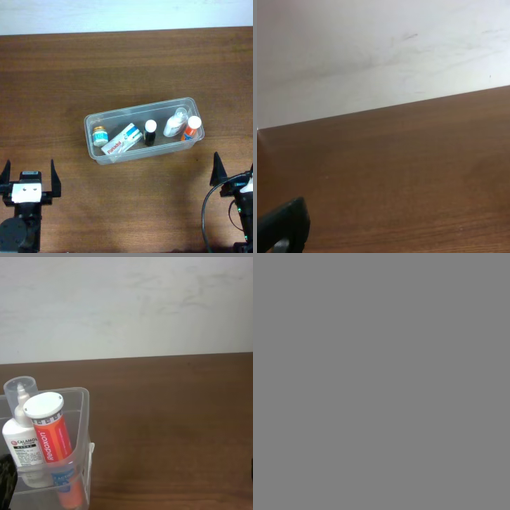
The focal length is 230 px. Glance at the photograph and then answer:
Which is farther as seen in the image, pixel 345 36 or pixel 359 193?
pixel 345 36

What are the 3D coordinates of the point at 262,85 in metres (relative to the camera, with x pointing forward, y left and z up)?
(0.681, 0.326, 0.112)

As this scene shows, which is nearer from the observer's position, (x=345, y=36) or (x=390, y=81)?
(x=345, y=36)

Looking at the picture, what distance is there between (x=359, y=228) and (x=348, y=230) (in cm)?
1.5

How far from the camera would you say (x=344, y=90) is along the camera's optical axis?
0.65 m

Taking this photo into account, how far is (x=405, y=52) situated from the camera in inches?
22.32

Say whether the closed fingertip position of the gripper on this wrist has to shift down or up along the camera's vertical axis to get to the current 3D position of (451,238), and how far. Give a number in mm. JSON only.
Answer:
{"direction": "down", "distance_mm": 97}

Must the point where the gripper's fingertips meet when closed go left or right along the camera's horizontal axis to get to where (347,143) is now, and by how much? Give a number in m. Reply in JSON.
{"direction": "left", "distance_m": 0.093}

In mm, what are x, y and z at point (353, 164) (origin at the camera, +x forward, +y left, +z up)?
(451, 56, -72)

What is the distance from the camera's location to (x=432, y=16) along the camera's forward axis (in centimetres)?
51.5

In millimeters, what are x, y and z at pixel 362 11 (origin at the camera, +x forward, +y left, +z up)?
(539, 46, 265)

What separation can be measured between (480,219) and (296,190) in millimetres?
318

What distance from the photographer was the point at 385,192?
14.09 inches

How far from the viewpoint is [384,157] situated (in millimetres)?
438

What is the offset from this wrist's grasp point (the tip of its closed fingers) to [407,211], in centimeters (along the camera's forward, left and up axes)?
(21.7, -1.8, -8.3)

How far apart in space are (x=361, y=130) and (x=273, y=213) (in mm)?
486

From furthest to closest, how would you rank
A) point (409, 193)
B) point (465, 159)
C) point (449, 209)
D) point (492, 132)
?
point (492, 132) → point (465, 159) → point (409, 193) → point (449, 209)

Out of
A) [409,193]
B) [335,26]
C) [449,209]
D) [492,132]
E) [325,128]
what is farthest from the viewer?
[325,128]

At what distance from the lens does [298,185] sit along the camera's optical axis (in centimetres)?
44.2

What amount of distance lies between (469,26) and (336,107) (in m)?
0.41

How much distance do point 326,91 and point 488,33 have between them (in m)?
0.45

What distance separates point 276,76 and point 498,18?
582mm

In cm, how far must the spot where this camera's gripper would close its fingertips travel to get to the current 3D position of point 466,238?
19.9

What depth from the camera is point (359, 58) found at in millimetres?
595

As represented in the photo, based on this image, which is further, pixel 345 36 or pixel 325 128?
pixel 325 128

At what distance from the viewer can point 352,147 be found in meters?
0.51

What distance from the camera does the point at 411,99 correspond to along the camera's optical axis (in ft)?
2.06
